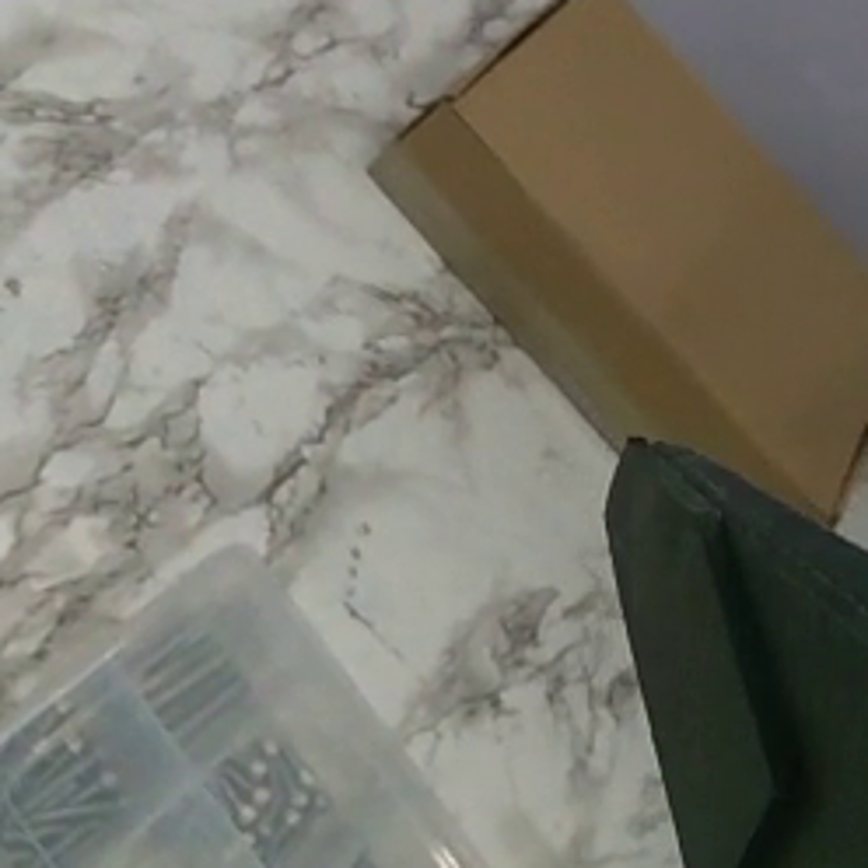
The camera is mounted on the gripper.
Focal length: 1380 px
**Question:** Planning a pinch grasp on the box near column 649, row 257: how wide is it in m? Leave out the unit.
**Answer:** 0.255

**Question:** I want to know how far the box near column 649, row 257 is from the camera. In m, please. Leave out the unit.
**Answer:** 0.634

